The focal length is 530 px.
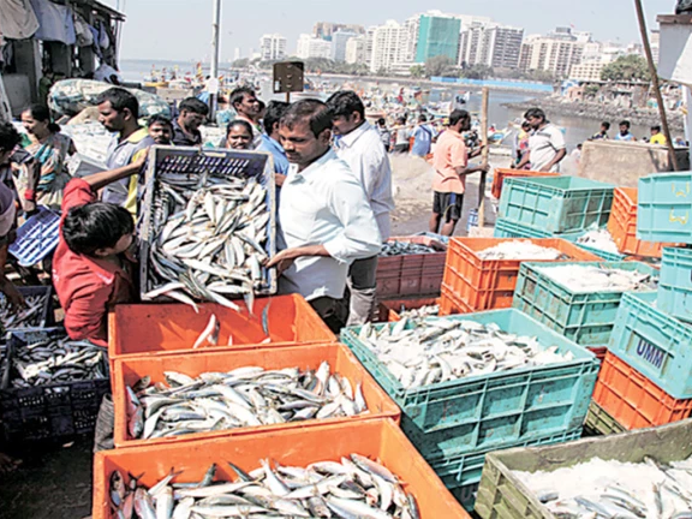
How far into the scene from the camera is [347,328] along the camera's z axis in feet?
11.5

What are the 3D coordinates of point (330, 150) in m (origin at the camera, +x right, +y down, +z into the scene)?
(-0.10, -0.72, 3.53)

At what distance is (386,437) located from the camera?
245 centimetres

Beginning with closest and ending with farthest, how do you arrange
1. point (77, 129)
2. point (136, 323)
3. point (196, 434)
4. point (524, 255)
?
1. point (196, 434)
2. point (136, 323)
3. point (524, 255)
4. point (77, 129)

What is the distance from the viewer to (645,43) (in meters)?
5.38

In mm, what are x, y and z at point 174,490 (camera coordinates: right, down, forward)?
(-708, 957, 2212)

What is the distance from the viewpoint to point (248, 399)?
2.73 meters

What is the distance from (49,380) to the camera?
374cm

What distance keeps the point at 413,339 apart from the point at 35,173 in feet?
14.4

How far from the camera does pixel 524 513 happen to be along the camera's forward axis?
2.37 meters

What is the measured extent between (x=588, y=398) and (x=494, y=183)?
5886mm

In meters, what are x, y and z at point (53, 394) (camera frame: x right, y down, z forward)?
(-1.95, 0.90, 3.57)

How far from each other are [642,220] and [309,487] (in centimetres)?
305

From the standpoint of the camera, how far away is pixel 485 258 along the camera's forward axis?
498 centimetres

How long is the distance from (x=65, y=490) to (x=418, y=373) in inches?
94.2

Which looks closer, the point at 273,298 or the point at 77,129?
the point at 273,298

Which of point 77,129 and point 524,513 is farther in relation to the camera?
point 77,129

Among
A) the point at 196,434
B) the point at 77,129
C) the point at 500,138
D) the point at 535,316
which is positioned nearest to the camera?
the point at 196,434

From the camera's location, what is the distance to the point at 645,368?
3.67m

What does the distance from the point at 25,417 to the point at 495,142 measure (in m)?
29.3

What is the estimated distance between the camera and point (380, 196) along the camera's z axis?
473 cm

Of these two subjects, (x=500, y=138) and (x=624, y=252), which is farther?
(x=500, y=138)

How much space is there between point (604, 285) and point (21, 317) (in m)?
5.04
